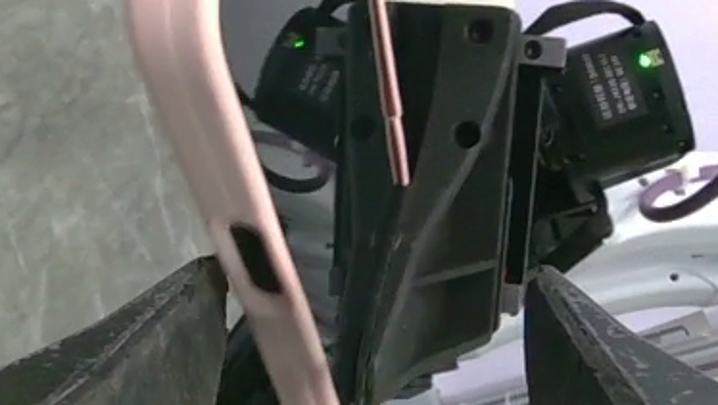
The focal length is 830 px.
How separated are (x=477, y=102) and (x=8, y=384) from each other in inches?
6.34

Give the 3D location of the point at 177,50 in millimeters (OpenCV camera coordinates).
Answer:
(-21, -18, 100)

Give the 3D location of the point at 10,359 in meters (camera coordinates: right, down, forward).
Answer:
(-0.169, 0.077, 0.416)

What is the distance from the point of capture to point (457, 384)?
922 millimetres

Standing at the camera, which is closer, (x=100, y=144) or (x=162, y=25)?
(x=162, y=25)

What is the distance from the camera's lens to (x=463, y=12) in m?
0.24

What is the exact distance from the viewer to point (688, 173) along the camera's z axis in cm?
43.3

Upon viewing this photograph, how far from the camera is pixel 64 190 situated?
490mm

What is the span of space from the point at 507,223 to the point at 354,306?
0.259ft

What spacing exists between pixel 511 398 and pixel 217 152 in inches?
33.55

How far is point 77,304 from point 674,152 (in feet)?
1.07

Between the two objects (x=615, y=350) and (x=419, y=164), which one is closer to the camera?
(x=615, y=350)

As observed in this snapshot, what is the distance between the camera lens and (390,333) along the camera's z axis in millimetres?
192

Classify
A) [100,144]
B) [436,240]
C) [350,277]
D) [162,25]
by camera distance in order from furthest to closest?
[100,144], [436,240], [350,277], [162,25]

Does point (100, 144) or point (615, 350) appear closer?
point (615, 350)

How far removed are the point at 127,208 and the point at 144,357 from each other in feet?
1.49

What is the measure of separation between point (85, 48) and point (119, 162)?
0.08 m

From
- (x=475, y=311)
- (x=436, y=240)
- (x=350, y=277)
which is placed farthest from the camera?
(x=475, y=311)

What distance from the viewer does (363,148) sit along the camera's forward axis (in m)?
0.21

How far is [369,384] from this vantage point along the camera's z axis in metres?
0.18

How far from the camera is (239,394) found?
561 mm

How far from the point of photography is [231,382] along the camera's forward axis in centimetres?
55.7

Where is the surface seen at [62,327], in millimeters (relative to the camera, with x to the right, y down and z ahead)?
(-157, 66, 452)
